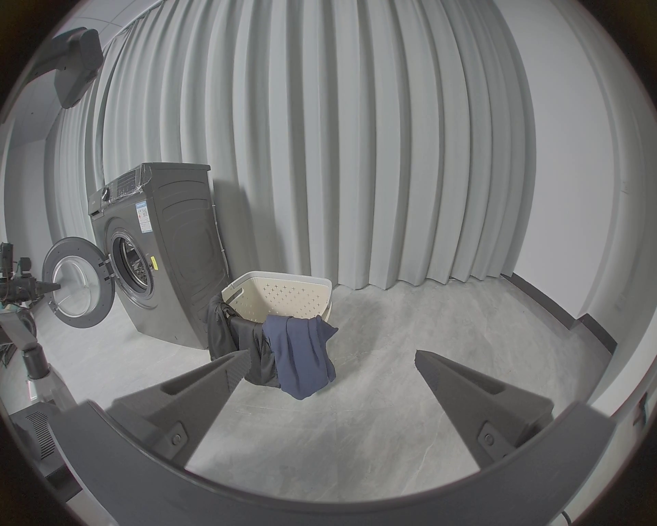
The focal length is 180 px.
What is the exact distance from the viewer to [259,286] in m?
0.733

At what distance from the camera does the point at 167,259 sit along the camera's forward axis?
521 mm

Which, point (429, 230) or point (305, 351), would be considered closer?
point (305, 351)

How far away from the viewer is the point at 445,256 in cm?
111.2

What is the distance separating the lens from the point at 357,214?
98.3cm

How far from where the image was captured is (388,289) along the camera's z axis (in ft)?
3.943

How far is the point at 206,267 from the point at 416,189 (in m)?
1.232

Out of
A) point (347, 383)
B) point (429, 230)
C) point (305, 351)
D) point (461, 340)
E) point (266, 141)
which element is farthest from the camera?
point (429, 230)

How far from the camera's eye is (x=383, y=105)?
2.464 ft

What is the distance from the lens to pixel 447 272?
1.140 metres

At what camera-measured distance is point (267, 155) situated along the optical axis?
2.941 ft

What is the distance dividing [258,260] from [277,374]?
2.505 ft

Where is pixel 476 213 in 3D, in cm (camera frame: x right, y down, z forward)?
(99.2, -33.0, 97.1)

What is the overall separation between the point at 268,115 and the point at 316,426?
1.450 meters

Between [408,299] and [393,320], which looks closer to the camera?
[393,320]

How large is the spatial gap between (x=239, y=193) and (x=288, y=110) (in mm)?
555

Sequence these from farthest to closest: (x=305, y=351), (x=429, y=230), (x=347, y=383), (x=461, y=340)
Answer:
(x=429, y=230) → (x=461, y=340) → (x=347, y=383) → (x=305, y=351)

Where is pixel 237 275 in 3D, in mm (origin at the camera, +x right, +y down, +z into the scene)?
(-620, 86, 1124)

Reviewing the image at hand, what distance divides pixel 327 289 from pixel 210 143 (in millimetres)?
1032

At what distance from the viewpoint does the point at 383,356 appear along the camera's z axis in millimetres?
711

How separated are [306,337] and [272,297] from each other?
378 millimetres

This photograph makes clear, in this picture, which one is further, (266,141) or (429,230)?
(429,230)

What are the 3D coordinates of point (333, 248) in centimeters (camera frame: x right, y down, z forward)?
(2.5, -8.6, 109.3)
